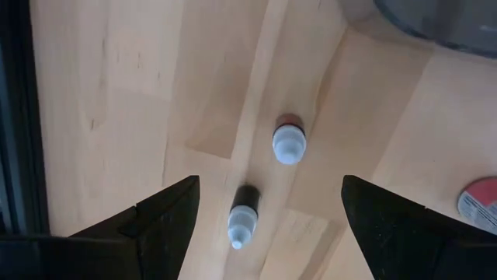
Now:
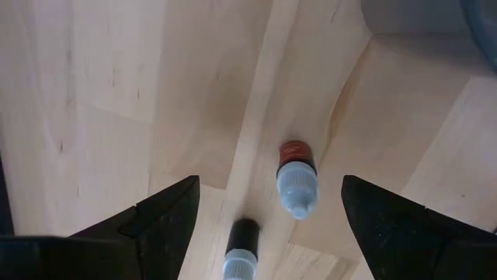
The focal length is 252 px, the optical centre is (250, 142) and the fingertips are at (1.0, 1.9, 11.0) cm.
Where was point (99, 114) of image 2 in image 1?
[126, 94]
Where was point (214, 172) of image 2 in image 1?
[221, 143]
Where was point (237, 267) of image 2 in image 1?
[240, 217]
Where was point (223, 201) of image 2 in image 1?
[228, 168]
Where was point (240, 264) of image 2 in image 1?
[242, 215]
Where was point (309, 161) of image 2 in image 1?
[300, 129]
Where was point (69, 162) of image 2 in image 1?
[98, 138]
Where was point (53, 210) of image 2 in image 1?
[82, 184]
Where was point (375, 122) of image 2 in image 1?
[354, 97]
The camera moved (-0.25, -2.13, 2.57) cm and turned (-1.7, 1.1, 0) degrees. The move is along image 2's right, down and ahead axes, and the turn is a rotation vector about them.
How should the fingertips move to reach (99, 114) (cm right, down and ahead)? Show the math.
Match in image 1: (126, 94)
Lens distortion: small
Corrected for the turn = (126, 94) rotated by (1.7, -1.1, 0) degrees = (119, 86)
Disparity in y = 86 - 114 = -28 px
Pixels from centre = 86 - 142 = -56 px
Depth = (focal length · move down - pixels from centre · move ahead) / disparity = (252 · (-2.13) - (-56) · 2.57) / (-28) = (-536.76 - (-143.92)) / (-28) = -392.84 / (-28) = 14.0 cm
Right of the camera = (x - centre x) · depth / focal length = (99 - 250) · 14.0 / 252 = -8.4 cm
Down from the camera = (y - centre y) · depth / focal length = (114 - 142) · 14.0 / 252 = -1.6 cm
Offset = (right, down, depth) - fingertips = (-8.4, -1.6, 14.0) - (1.0, 1.9, 11.0) = (-9.4, -3.5, 3.0) cm
Between the fingers? no
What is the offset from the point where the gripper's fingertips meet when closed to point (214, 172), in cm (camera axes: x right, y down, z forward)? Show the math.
Match in image 1: (221, 143)
Lens distortion: small
Corrected for the turn = (221, 143) rotated by (1.7, -1.1, 0) degrees = (216, 136)
Disparity in y = 136 - 172 = -36 px
Pixels from centre = 136 - 142 = -6 px
Depth = (focal length · move down - pixels from centre · move ahead) / disparity = (252 · (-2.13) - (-6) · 2.57) / (-36) = (-536.76 - (-15.42)) / (-36) = -521.34 / (-36) = 14.5 cm
Right of the camera = (x - centre x) · depth / focal length = (214 - 250) · 14.5 / 252 = -2.1 cm
Down from the camera = (y - centre y) · depth / focal length = (172 - 142) · 14.5 / 252 = 1.7 cm
Offset = (right, down, depth) - fingertips = (-2.1, 1.7, 14.5) - (1.0, 1.9, 11.0) = (-3.1, -0.2, 3.5) cm
Between the fingers? no
